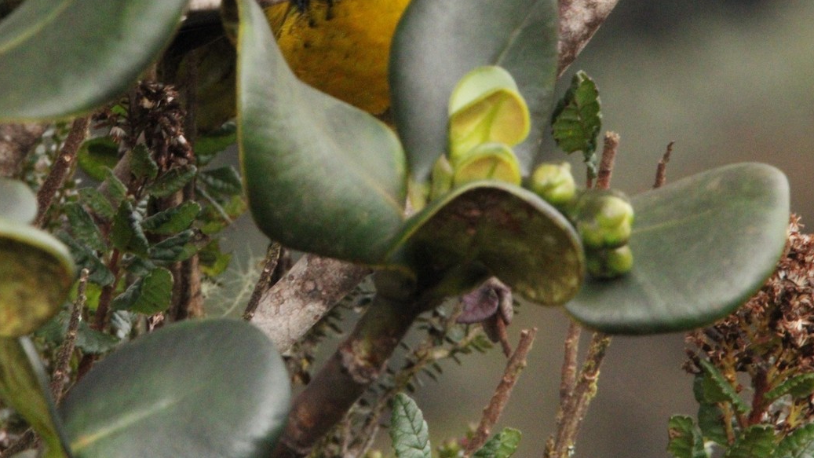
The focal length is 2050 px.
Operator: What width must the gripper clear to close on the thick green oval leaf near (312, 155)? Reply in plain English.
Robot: I'd say 0.046m.
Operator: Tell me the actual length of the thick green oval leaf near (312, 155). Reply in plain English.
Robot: I'd put the thick green oval leaf near (312, 155) at 0.066m.
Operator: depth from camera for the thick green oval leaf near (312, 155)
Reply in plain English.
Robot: Its depth is about 0.451m.
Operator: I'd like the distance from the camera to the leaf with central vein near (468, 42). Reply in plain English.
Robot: Depth: 0.499m.
